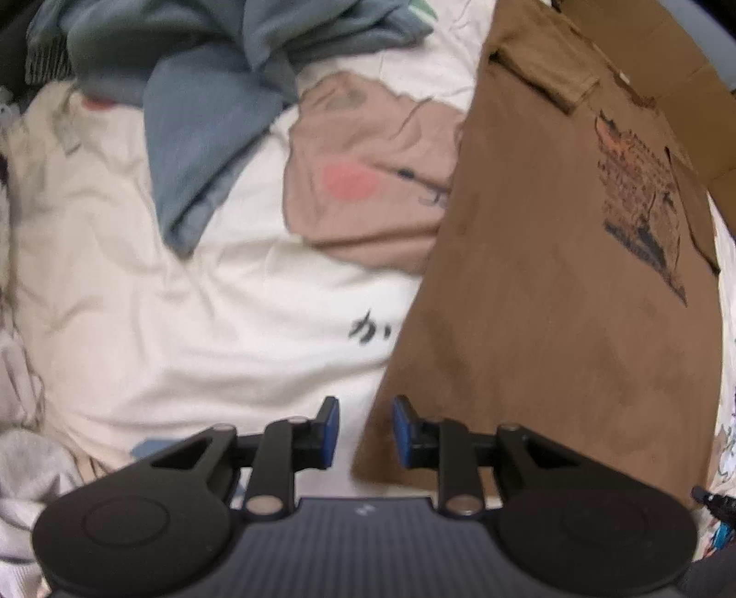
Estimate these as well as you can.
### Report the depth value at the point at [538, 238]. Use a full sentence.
The depth of the point at [538, 238] is 22.5 centimetres.

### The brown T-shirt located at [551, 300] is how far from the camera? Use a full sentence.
Along the camera's viewing axis, the brown T-shirt located at [551, 300] is 22.3 centimetres out.

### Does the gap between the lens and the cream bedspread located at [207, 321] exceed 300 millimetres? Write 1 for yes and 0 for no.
0

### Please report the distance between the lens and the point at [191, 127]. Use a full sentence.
The range from the camera to the point at [191, 127] is 16.5 centimetres.

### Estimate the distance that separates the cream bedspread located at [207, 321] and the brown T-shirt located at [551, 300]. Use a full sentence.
The direct distance between the cream bedspread located at [207, 321] and the brown T-shirt located at [551, 300] works out to 22.9 centimetres.

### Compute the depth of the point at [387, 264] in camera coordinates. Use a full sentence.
The distance from the camera to the point at [387, 264] is 19.8 centimetres.

